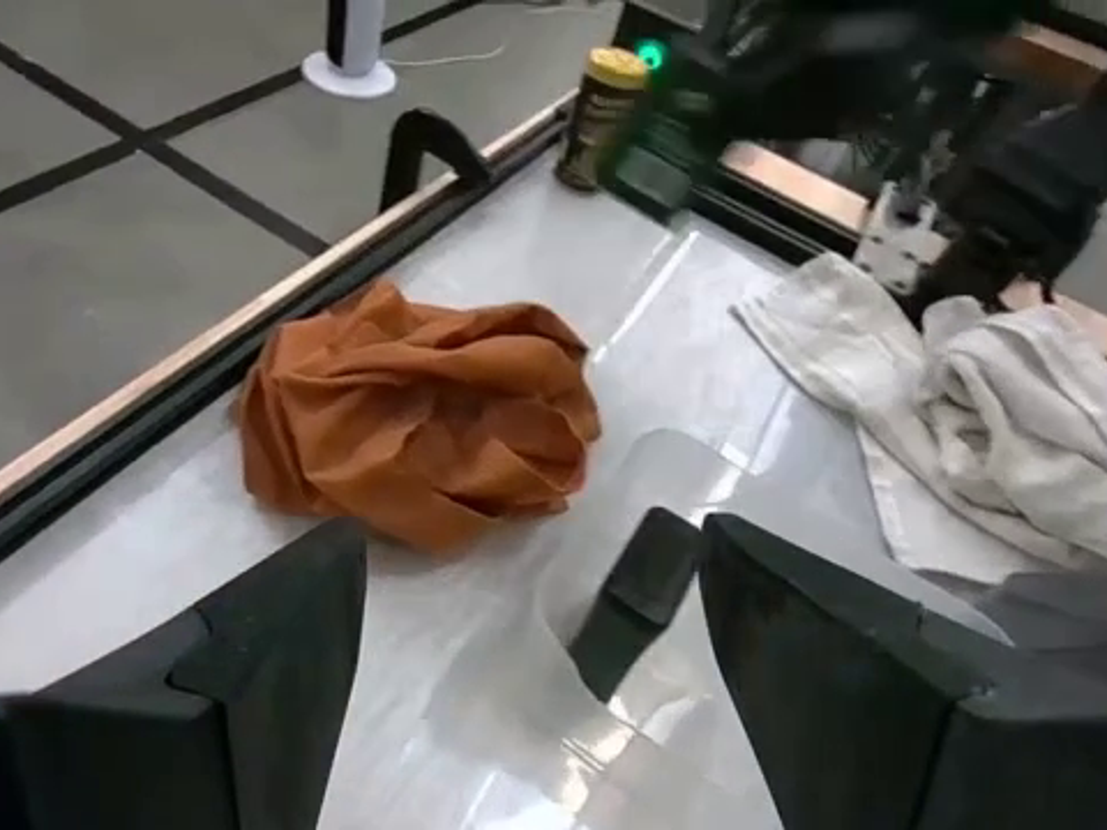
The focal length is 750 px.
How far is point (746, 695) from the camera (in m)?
0.09
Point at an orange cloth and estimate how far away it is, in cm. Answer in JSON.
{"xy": [413, 411], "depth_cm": 38.4}
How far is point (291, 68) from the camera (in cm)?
242.9
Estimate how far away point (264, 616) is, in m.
0.07
